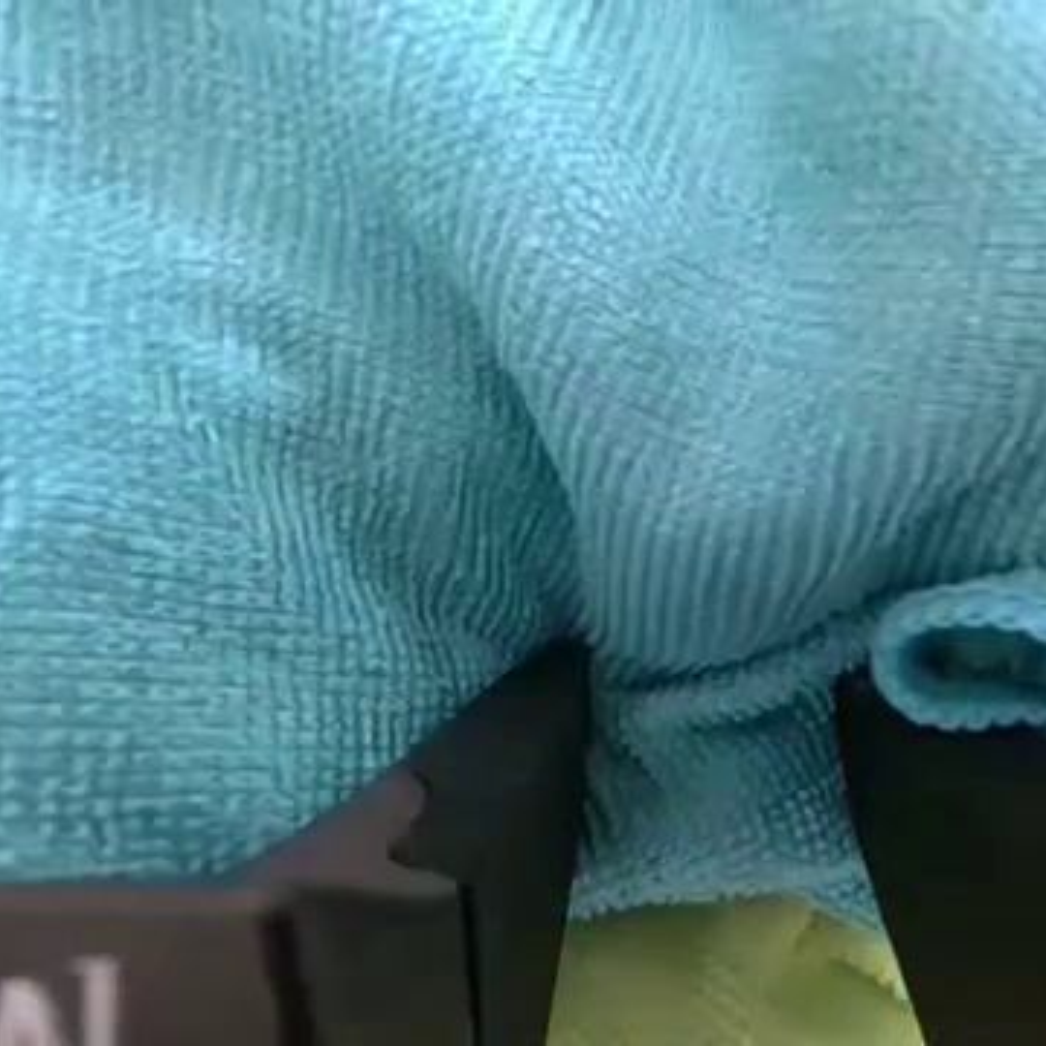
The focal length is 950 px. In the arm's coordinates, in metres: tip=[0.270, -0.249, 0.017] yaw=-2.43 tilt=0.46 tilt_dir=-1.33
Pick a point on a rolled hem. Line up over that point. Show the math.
Rolled hem: pixel (1024, 629)
Spot straight below the gripper: (731, 676)
Error right in the image ≈ 0.011 m
Error up in the image ≈ 0.009 m
Image right, in the arm's axes = (cos(yaw), sin(yaw)) = (cos(-2.43), sin(-2.43)) = (-0.757, -0.653)
Image up, in the arm's axes = (-sin(yaw), cos(yaw)) = (0.653, -0.757)
Move = error right × image right + error up × image up = 0.011 × (-0.757, -0.653) + 0.009 × (0.653, -0.757) = (-0.002, -0.014) m
New position = tip + move = (0.270, -0.249) + (-0.002, -0.014) = (0.268, -0.263) m
Distance to move = √((-0.002)² + (-0.014)²) = 0.014 m
Lined up before the move (within 0.02 m)? 0.014 < 0.02, so yes
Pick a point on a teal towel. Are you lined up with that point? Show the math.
Teal towel: pixel (672, 347)
Spot straight below the gripper: (731, 676)
Error right in the image ≈ -0.015 m
Error up in the image ≈ 0.031 m
Image right, in the arm's axes = (cos(yaw), sin(yaw)) = (cos(-2.43), sin(-2.43)) = (-0.757, -0.653)
Image up, in the arm's axes = (-sin(yaw), cos(yaw)) = (0.653, -0.757)
Move = error right × image right + error up × image up = -0.015 × (-0.757, -0.653) + 0.031 × (0.653, -0.757) = (0.032, -0.014) m
New position = tip + move = (0.270, -0.249) + (0.032, -0.014) = (0.302, -0.263) m
Distance to move = √(0.032² + (-0.014)²) = 0.035 m
Lined up (within 0.02 m)? 0.035 ≥ 0.02, so no
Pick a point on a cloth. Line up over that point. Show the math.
Cloth: pixel (713, 655)
Spot straight below the gripper: (731, 676)
Error right in the image ≈ -0.007 m
Error up in the image ≈ 0.004 m
Image right, in the arm's axes = (cos(yaw), sin(yaw)) = (cos(-2.43), sin(-2.43)) = (-0.757, -0.653)
Image up, in the arm's axes = (-sin(yaw), cos(yaw)) = (0.653, -0.757)
Move = error right × image right + error up × image up = -0.007 × (-0.757, -0.653) + 0.004 × (0.653, -0.757) = (0.008, 0.002) m
New position = tip + move = (0.270, -0.249) + (0.008, 0.002) = (0.278, -0.247) m
Distance to move = √(0.008² + 0.002²) = 0.008 m
Lined up before the move (within 0.02 m)? 0.008 < 0.02, so yes
